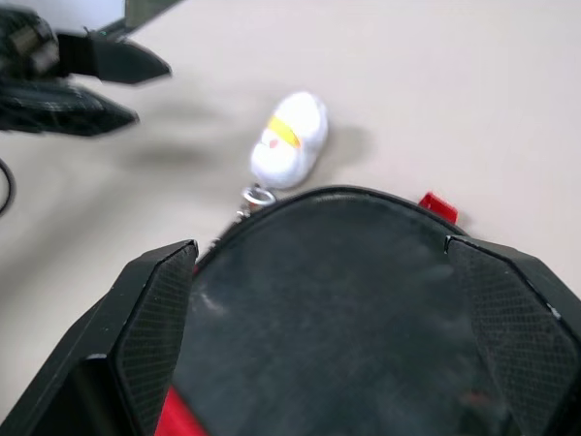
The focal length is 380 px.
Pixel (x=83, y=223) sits thirty-one centimetres from the camera.
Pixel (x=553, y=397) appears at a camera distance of six centimetres.
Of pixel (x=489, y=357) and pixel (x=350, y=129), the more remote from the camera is pixel (x=350, y=129).
